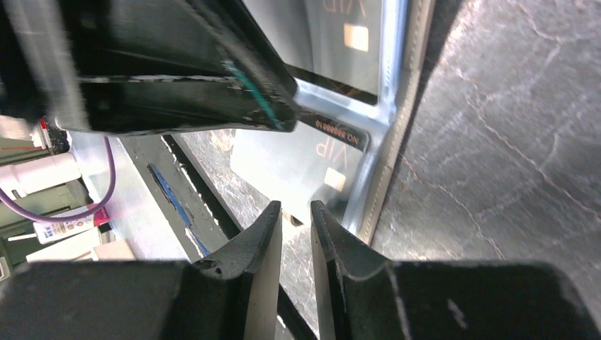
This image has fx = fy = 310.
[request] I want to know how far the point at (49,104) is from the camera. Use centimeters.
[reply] 9.1 centimeters or so.
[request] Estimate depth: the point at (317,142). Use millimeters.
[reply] Roughly 151 millimeters.
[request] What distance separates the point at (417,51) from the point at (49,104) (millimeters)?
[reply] It comes to 123 millimeters.
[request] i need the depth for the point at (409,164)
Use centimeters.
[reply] Depth: 13.4 centimeters.
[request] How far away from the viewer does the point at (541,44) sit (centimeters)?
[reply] 9.1 centimeters or so.
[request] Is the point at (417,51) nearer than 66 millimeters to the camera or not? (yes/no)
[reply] no
